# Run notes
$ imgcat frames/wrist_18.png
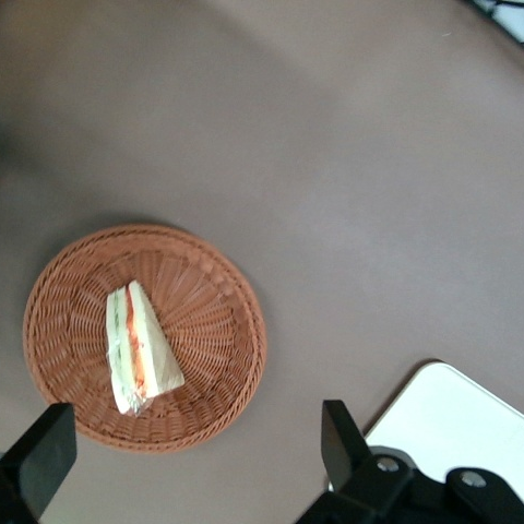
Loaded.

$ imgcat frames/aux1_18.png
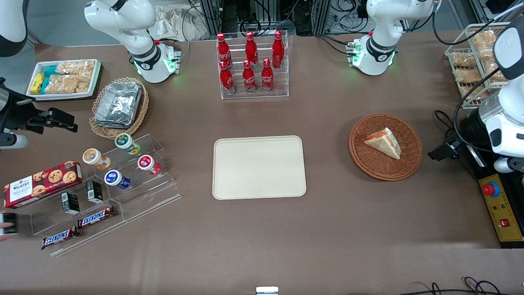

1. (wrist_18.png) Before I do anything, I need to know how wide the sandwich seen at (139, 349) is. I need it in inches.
2.9 in
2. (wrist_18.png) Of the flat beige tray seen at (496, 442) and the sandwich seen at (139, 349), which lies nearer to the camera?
the sandwich
